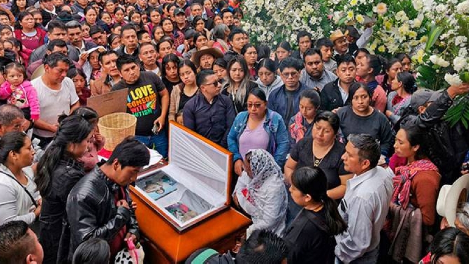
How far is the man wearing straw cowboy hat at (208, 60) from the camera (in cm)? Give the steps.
Edge pixels: (194, 64), (221, 51)
Actual span ~ 35.9 cm
Apparent span = sqrt((221 - 194)**2 + (64 - 51)**2) = 30 px
Focal length ~ 420 px
Distance = focal length * actual span / apparent span = 420 * 35.9 / 30 = 502.6 cm
